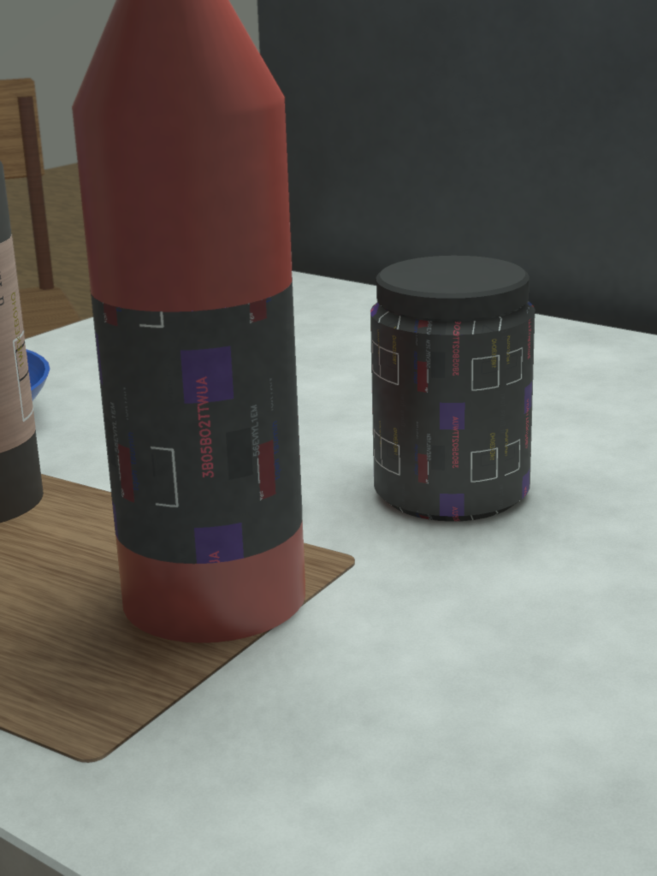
(1) Taking 500 mm as the threshold, is the jar near (452,386) beyond it from the camera?
Solution: yes
(2) depth of the spot at pixel (431,459)
Report lengths in millimeters.
Solution: 690 mm
(3) How far into the scene is the spot at pixel (168,720), counting from the camera in millimeters?
Solution: 542 mm
(4) Which is closest to the camera between the spot at pixel (333,60) and the spot at pixel (472,543)?
Solution: the spot at pixel (472,543)
(5) Guess how far the spot at pixel (325,788) is from the lens. Report lengths in millimeters.
Solution: 497 mm
(6) Checking: how far is the spot at pixel (216,589) from my camera right now in millimeters?
Solution: 585 mm
(7) What's the depth to the spot at pixel (328,293) in millimeters?
Solution: 1130 mm
(8) What's the as-the-crow-flies distance from the jar near (452,386) to the spot at pixel (216,589) in millimeters?
Solution: 170 mm
